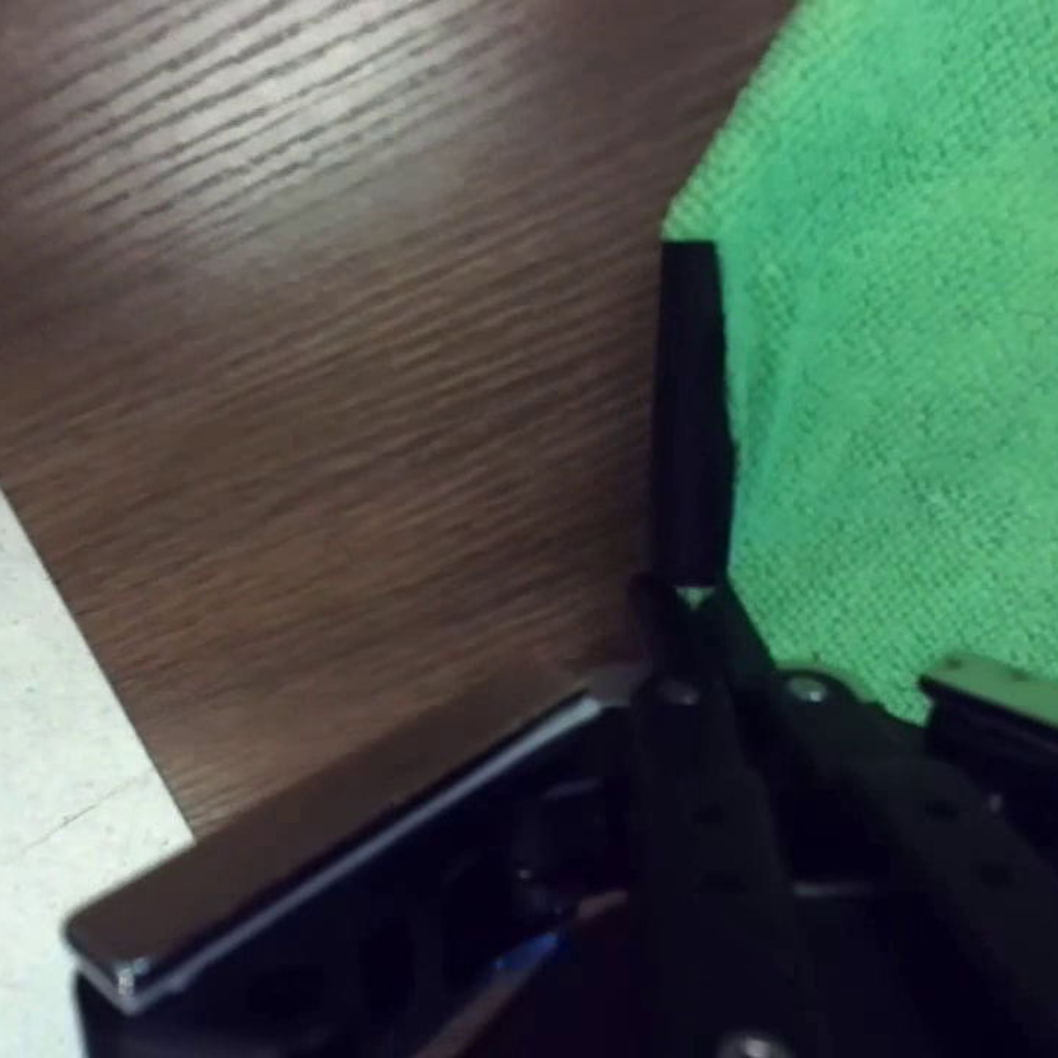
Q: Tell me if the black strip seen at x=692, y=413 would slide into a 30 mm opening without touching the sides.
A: yes
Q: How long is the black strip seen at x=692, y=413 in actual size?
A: The longest measurement of the black strip seen at x=692, y=413 is around 54 mm.
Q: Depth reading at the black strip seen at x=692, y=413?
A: The camera is separated from the black strip seen at x=692, y=413 by 164 mm.
